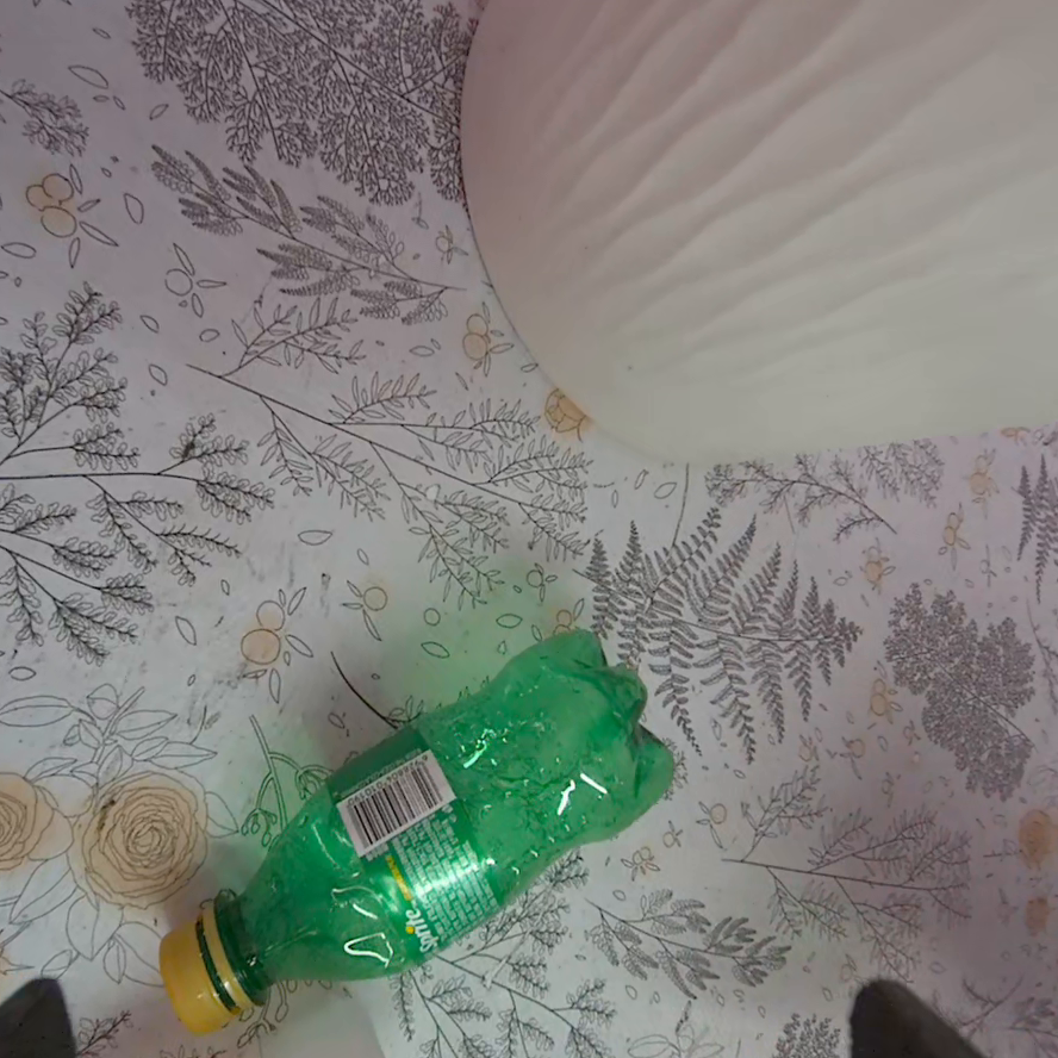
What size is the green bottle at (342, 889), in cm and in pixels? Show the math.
Actual span: about 16.1 cm
Edge pixels: (172, 1002), (644, 690)
Span in pixels = sqrt((644 - 172)^2 + (1002 - 690)^2) = 566 px
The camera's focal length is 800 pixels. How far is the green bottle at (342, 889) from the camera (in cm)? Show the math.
Distance from the camera = focal length * actual span / span in pixels = 800 * 16.1 / 566 = 22.8 cm
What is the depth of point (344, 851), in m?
0.227
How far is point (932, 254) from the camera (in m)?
0.171
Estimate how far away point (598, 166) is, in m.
0.230
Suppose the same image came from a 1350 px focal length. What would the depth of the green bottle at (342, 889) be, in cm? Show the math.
Distance from the camera = focal length * actual span / span in pixels = 1350 * 16.1 / 566 = 38.4 cm
